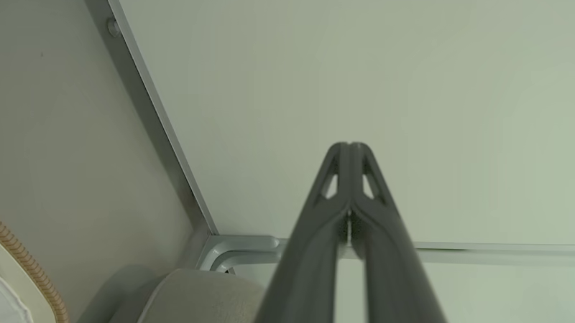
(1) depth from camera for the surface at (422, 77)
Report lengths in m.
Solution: 0.56 m
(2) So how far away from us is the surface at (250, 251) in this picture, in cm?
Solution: 96 cm
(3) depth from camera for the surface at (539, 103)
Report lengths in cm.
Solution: 52 cm
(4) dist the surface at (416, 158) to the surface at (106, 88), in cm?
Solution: 61 cm
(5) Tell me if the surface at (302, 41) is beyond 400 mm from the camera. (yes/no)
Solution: Yes
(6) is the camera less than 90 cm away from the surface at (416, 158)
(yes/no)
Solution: Yes
